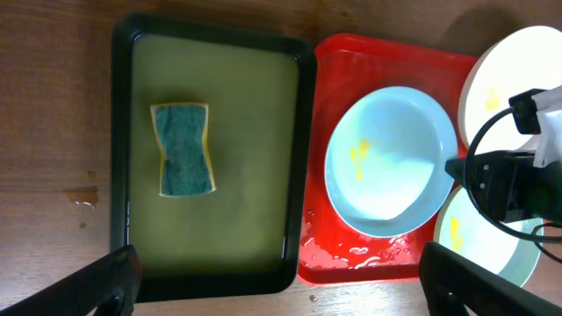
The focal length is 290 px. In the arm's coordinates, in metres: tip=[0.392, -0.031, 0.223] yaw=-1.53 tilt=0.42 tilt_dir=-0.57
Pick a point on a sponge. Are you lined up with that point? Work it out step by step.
Sponge: at (180, 118)
Going straight down, the gripper lands at: (230, 165)
Offset right in the picture: about -0.049 m
Offset up in the picture: about 0.050 m
Picture right, in the arm's axes = (cos(yaw), sin(yaw)) = (cos(-1.53), sin(-1.53)) = (0.041, -0.999)
Picture up, in the arm's axes = (-sin(yaw), cos(yaw)) = (0.999, 0.041)
Move = offset right * picture right + offset up * picture up = -0.049 * (0.041, -0.999) + 0.050 * (0.999, 0.041) = (0.048, 0.051) m
Goal = tip + move = (0.392, -0.031) + (0.048, 0.051) = (0.440, 0.020) m
Distance to move = sqrt(0.048^2 + 0.051^2) = 0.070 m
Lined up (within 0.02 m)? 0.070 >= 0.02, so no
